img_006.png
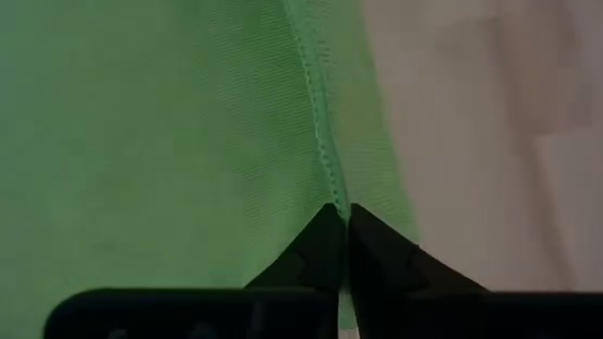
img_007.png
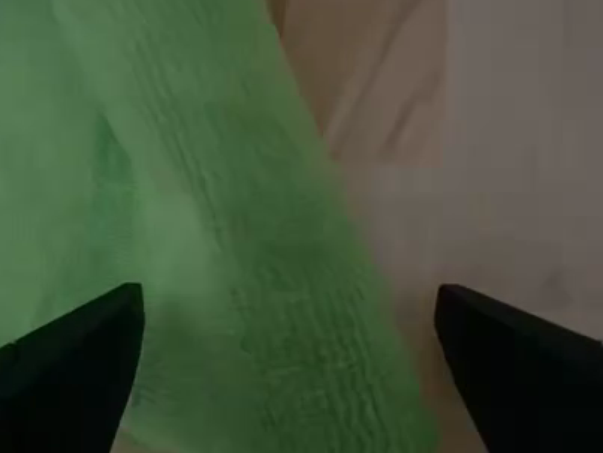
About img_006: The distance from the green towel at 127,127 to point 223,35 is 7.3 cm.
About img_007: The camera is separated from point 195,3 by 13.6 cm.
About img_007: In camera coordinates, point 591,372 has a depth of 7.1 cm.
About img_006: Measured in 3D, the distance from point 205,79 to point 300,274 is 15.8 cm.
